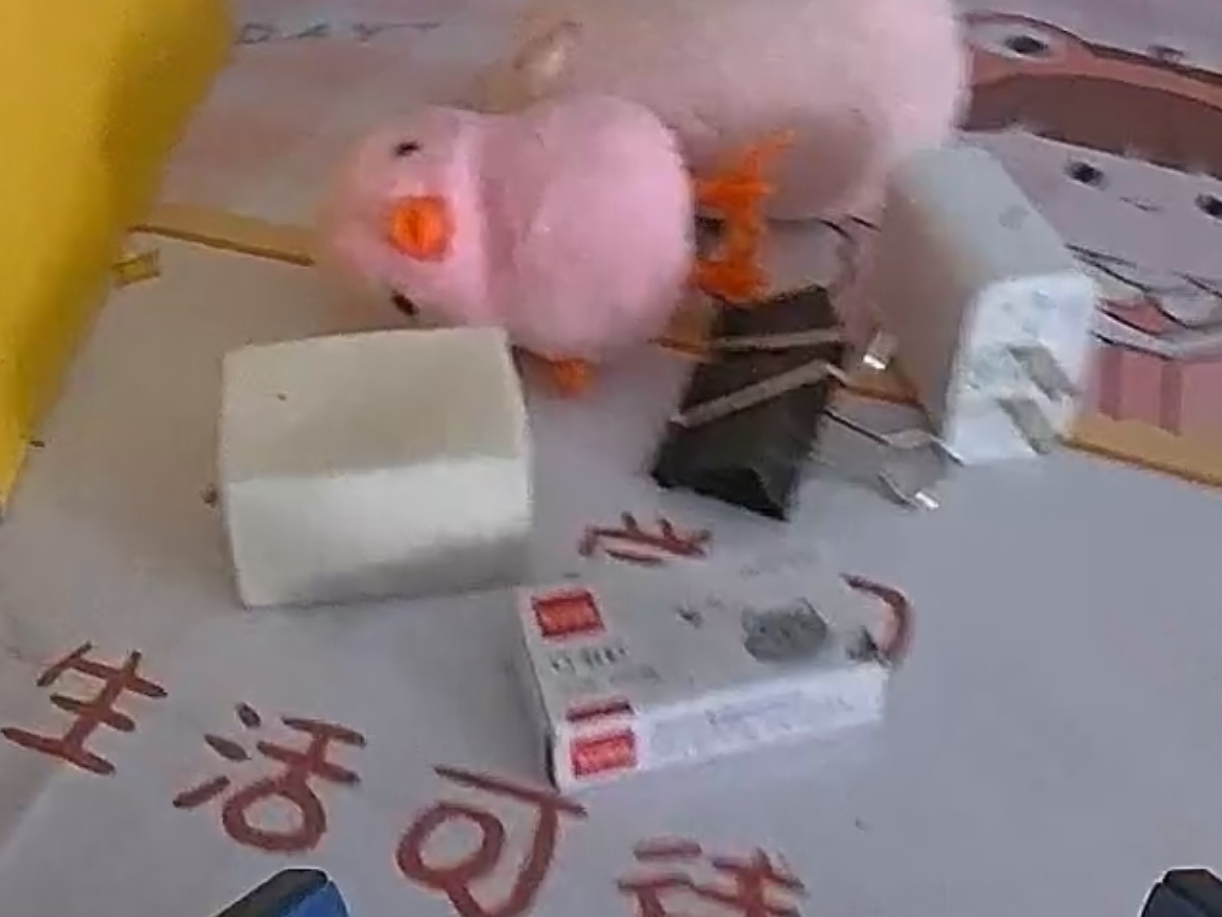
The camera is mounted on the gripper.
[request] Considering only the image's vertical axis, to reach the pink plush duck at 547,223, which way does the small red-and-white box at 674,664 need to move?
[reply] up
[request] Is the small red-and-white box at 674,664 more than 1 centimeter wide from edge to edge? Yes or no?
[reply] Yes.
